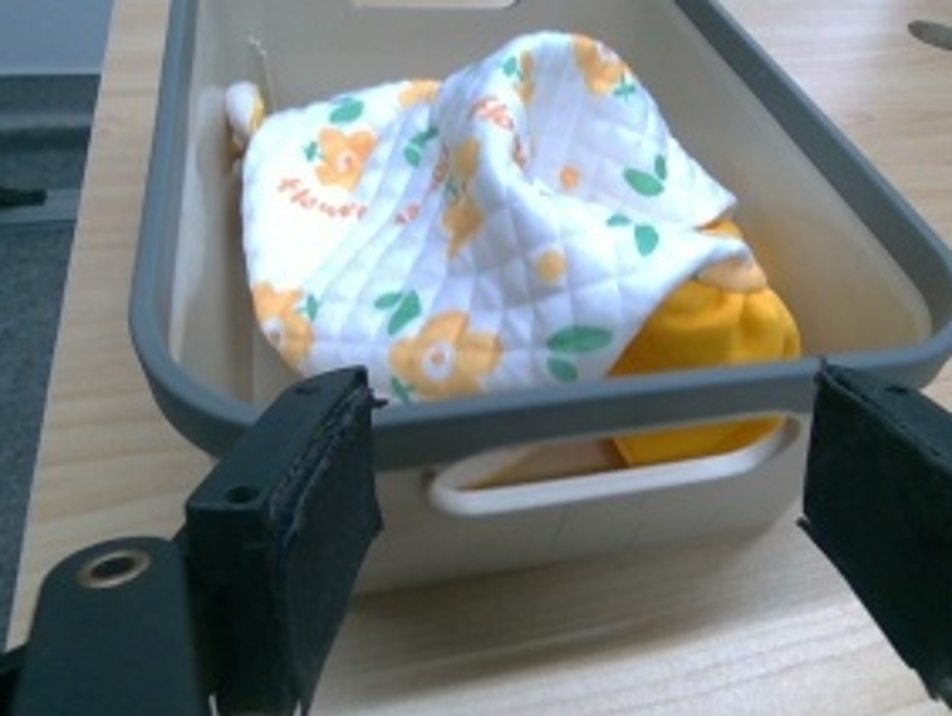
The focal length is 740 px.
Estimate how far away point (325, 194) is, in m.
0.233
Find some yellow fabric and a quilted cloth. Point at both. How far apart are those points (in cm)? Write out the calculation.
Yellow fabric: pixel (714, 329), depth ≈ 18.6 cm
Quilted cloth: pixel (477, 207), depth ≈ 18.0 cm
Offset across the image ≈ 6.6 cm
Depth offset = 18.6 - 18.0 = 0.6 cm
Straight-line distance = √(offset across the image² + depth offset²) = √(6.6² + 0.6²) = 6.6 cm
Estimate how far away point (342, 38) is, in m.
0.330
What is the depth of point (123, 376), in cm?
24.2
